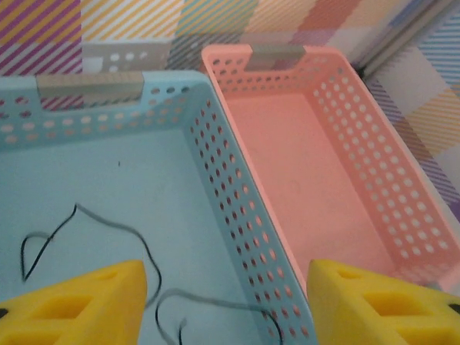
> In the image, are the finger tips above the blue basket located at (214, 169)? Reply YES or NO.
NO
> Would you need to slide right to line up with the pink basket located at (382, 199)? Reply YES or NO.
YES
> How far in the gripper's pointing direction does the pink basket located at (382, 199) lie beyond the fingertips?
0.248 m
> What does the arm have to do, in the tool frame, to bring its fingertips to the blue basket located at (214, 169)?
left by 0.010 m / down by 0.065 m / forward by 0.195 m
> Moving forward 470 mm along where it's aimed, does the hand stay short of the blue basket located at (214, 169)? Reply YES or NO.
NO
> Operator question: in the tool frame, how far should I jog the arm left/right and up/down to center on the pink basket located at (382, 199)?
right by 0.198 m / down by 0.134 m
